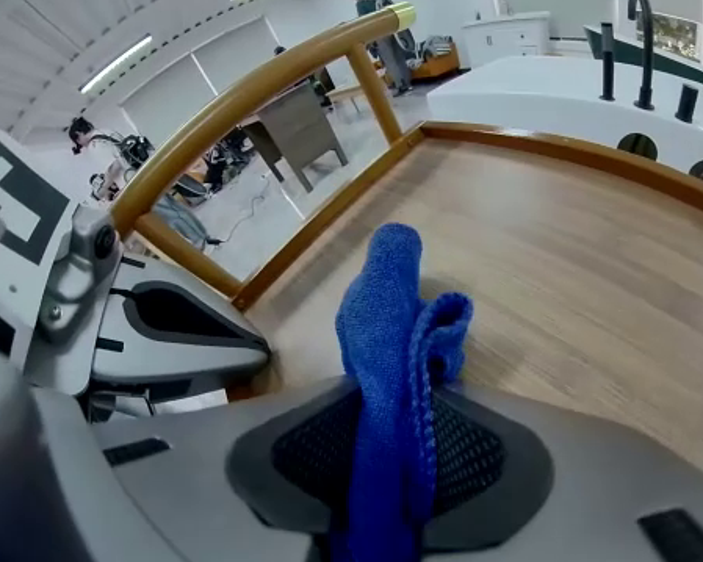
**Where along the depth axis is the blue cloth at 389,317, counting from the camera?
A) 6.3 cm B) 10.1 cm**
B) 10.1 cm

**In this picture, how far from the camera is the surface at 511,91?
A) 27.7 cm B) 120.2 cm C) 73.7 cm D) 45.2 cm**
D) 45.2 cm

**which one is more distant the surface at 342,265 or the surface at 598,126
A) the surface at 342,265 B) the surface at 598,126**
B) the surface at 598,126

